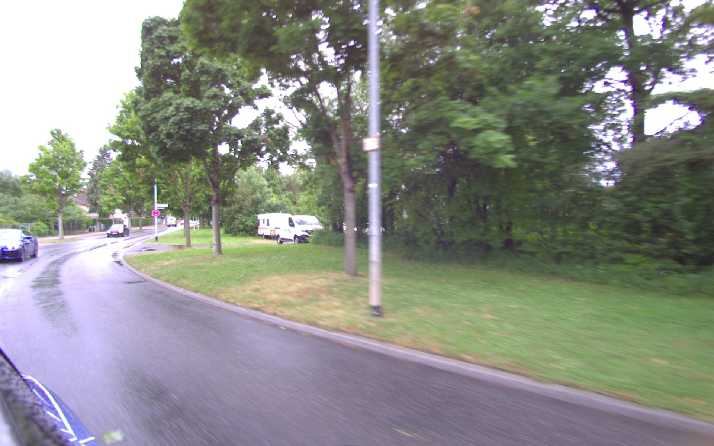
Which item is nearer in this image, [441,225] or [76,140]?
[441,225]

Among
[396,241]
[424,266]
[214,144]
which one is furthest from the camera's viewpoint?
[214,144]

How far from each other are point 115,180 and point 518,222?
64.9m

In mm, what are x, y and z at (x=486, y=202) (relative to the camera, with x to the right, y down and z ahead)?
(4293, -593, 11827)

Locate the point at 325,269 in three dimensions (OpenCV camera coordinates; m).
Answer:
(-0.72, 1.28, 10.24)

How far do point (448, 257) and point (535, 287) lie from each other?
16.1 feet

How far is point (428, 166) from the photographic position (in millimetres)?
7840

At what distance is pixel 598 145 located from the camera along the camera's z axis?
905cm

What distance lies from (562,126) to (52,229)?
172 ft

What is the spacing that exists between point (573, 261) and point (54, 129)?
44.2 metres

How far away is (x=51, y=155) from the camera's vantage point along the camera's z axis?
3423 centimetres

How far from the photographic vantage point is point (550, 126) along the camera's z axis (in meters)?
9.62

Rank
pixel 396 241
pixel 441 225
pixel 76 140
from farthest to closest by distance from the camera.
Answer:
pixel 76 140 → pixel 396 241 → pixel 441 225

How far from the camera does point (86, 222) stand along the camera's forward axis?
55012 mm

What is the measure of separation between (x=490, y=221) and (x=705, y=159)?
4.91m

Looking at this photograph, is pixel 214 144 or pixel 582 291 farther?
pixel 214 144

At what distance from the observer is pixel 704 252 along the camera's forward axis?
8.82 metres

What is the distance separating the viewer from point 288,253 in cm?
1483

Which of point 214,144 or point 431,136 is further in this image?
point 214,144

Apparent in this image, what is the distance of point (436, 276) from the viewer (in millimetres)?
9026

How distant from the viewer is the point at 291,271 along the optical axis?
32.9 feet

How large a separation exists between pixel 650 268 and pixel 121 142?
22614mm

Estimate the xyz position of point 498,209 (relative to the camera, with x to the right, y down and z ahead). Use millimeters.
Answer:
(4355, -366, 11006)
